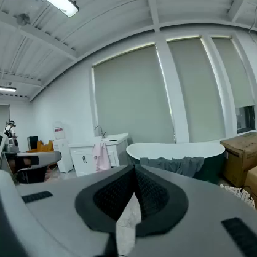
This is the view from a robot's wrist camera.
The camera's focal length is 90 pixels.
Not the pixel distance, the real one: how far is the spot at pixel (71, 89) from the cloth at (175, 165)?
2.56 m

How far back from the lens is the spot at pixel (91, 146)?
1.31 m

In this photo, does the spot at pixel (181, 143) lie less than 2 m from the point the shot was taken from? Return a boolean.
true

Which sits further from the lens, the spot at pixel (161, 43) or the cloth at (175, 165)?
the spot at pixel (161, 43)

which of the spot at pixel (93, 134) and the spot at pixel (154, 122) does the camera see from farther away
the spot at pixel (93, 134)

